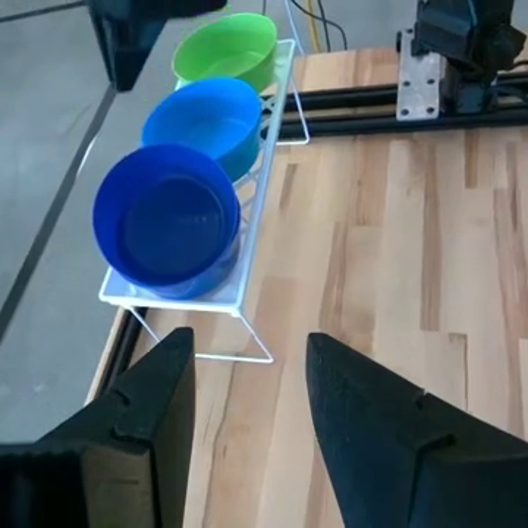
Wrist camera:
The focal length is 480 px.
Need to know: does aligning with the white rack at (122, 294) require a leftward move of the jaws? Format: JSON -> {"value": true}
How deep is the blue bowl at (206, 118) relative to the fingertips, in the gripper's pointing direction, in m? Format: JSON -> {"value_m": 0.421}
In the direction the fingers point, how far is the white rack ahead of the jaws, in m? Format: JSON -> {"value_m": 0.293}
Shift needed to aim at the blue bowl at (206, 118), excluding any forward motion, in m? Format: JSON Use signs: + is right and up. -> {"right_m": -0.018, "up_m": 0.034}
